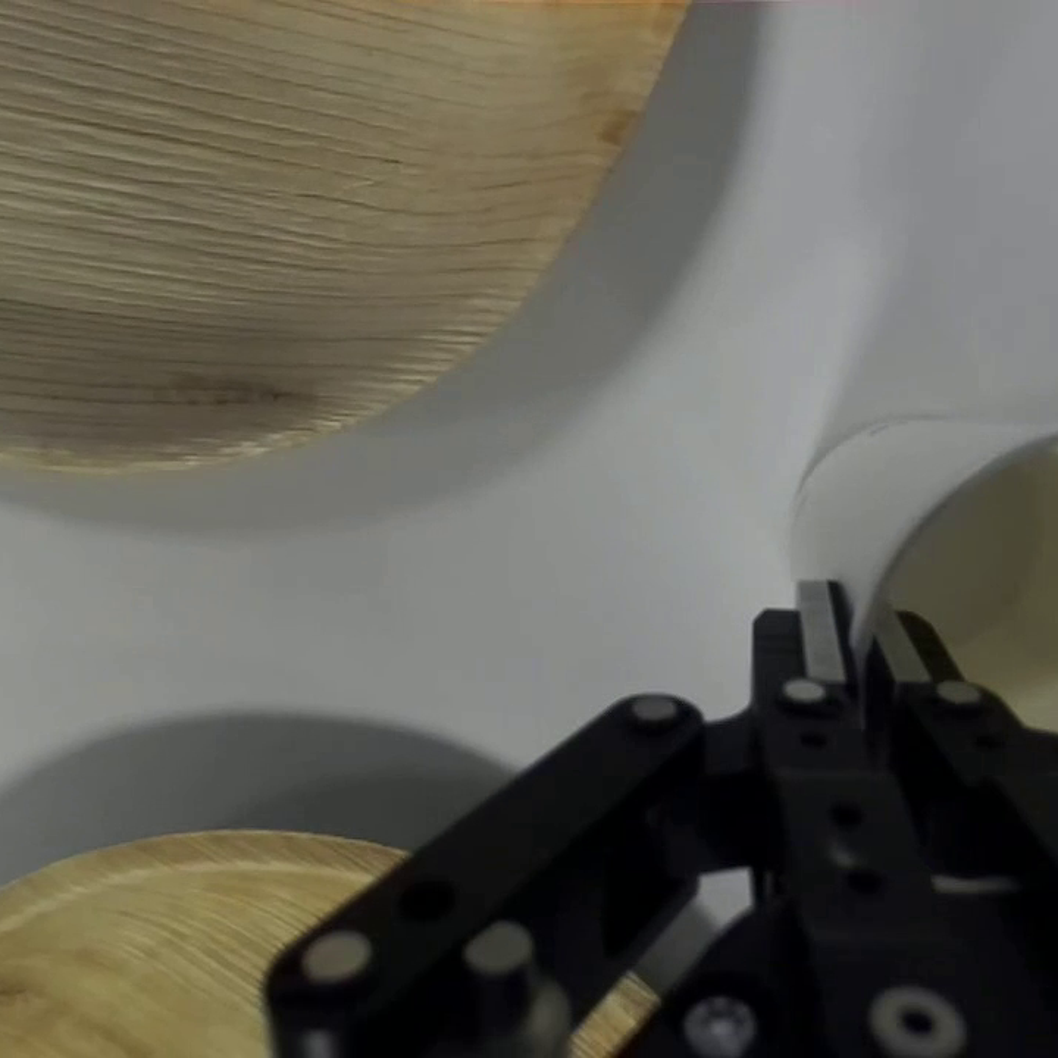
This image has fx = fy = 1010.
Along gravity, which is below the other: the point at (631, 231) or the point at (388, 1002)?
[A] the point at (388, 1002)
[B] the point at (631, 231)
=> [B]
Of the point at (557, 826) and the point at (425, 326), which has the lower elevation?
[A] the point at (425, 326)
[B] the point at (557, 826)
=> [A]
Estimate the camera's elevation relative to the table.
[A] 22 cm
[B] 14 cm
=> [A]
